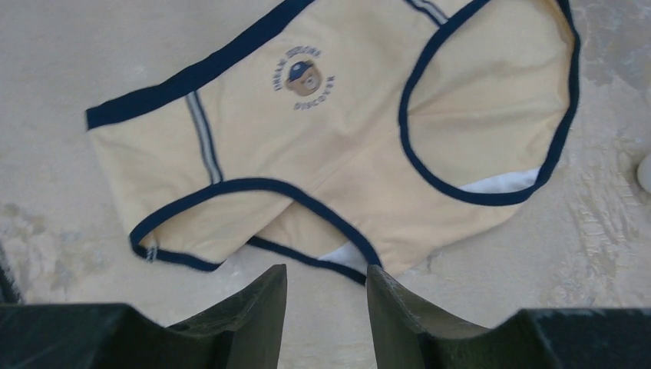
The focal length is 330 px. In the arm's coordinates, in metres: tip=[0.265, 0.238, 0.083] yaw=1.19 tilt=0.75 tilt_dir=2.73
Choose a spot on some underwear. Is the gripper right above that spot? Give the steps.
Underwear: at (353, 140)
Going straight down, the gripper lands at: (323, 246)
Gap right in the picture ~ 0.019 m
Gap up in the picture ~ 0.068 m
Picture right, in the arm's axes = (cos(yaw), sin(yaw)) = (cos(1.19), sin(1.19)) = (0.372, 0.928)
Picture up, in the arm's axes = (-sin(yaw), cos(yaw)) = (-0.928, 0.372)
Move = gap right * picture right + gap up * picture up = 0.019 * (0.372, 0.928) + 0.068 * (-0.928, 0.372) = (-0.056, 0.043) m
Goal = tip + move = (0.265, 0.238) + (-0.056, 0.043) = (0.209, 0.281) m
Length of the move = sqrt((-0.056)**2 + 0.043**2) = 0.071 m
Lined up (within 0.02 m)? 0.071 >= 0.02, so no
